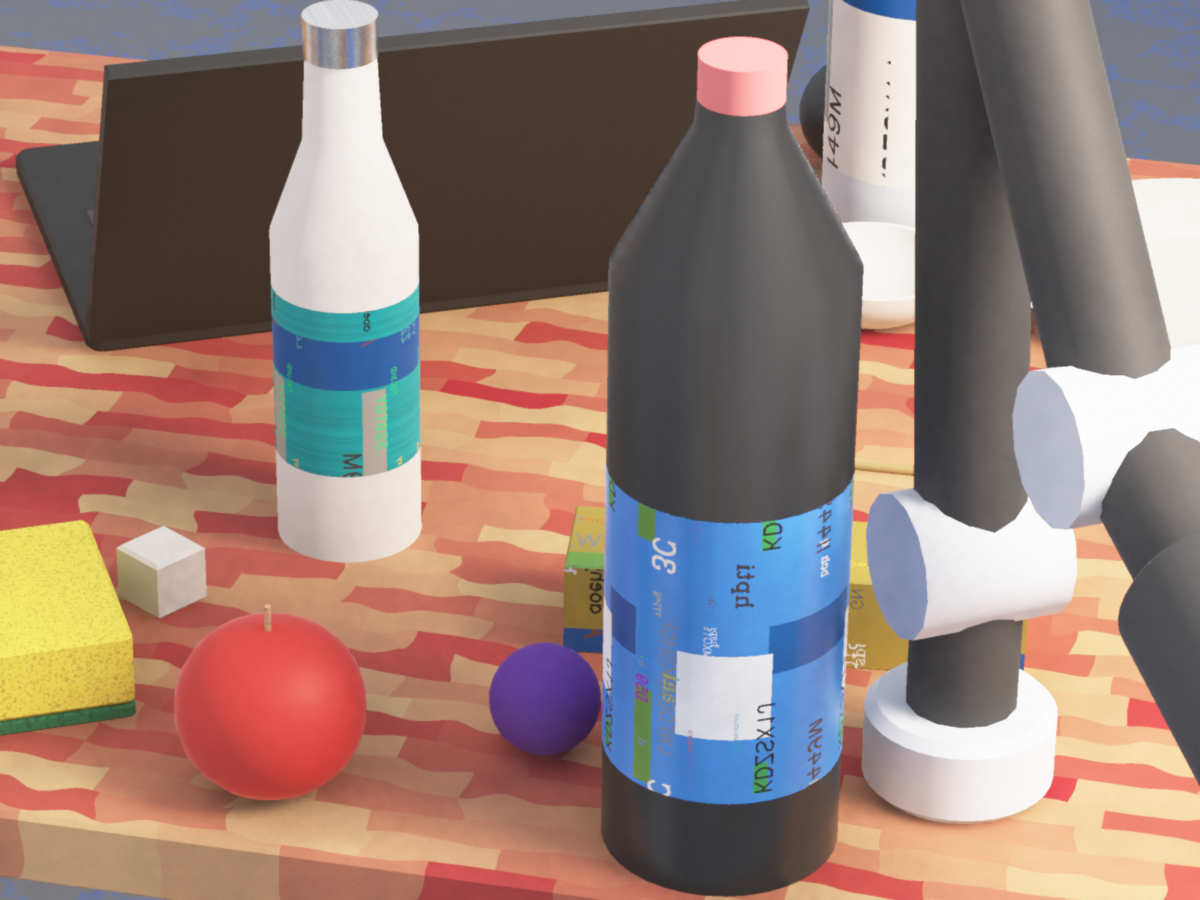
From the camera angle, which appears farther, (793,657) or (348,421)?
(348,421)

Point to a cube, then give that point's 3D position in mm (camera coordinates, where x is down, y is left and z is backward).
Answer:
(161, 572), at (49, 175, -1650)

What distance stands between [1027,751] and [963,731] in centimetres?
2.5

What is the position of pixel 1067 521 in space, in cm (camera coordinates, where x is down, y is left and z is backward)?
(2.4, -15.7, -138.3)

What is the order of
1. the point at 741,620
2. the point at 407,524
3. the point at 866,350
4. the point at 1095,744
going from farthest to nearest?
the point at 866,350
the point at 407,524
the point at 1095,744
the point at 741,620

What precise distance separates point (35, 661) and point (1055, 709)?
387 mm

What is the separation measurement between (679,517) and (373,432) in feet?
0.926

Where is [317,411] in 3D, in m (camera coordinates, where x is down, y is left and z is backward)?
(-0.016, 0.114, -1.671)

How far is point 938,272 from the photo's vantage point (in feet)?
4.787

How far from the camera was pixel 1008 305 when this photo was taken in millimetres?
1462

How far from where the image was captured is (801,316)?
1387 millimetres

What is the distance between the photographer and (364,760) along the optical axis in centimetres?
157.0

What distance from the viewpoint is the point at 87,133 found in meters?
2.080

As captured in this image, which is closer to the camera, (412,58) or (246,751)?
(246,751)

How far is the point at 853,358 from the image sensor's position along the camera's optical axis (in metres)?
1.420

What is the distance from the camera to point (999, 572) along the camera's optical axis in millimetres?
1493

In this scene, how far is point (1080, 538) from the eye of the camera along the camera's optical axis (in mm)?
1728

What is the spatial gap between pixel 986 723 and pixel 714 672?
5.27 inches
